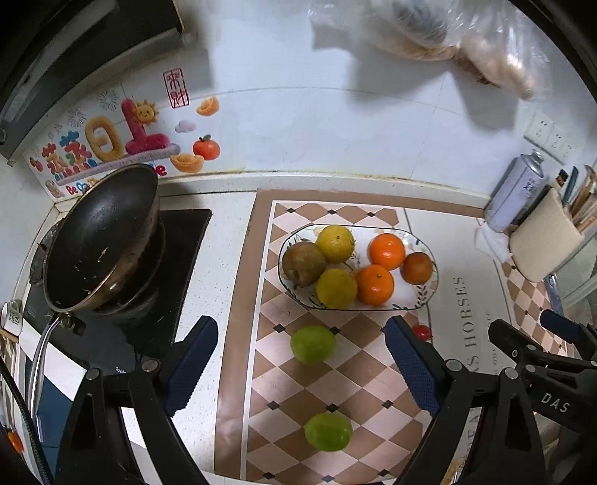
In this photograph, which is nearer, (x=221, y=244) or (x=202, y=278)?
(x=202, y=278)

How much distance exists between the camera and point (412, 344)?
0.267ft

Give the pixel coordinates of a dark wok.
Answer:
(101,235)

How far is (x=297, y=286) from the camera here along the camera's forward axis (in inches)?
14.26

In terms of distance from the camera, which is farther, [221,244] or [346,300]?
[221,244]

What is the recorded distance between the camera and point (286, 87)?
313mm

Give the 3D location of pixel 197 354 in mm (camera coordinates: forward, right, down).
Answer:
(85, -45, 44)

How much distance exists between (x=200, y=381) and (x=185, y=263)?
221 millimetres

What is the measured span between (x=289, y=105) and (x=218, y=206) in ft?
0.87

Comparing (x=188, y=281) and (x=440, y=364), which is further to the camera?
(x=188, y=281)

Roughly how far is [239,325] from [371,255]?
0.802 ft

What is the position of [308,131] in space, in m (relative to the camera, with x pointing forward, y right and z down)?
(0.391, 0.015, -0.231)

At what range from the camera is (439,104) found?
0.978 ft

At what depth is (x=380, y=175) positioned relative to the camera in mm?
470

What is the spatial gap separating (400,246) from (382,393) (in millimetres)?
236

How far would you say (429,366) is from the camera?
0.224 feet

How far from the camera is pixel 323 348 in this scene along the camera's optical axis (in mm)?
281

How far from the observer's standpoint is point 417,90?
0.29 metres
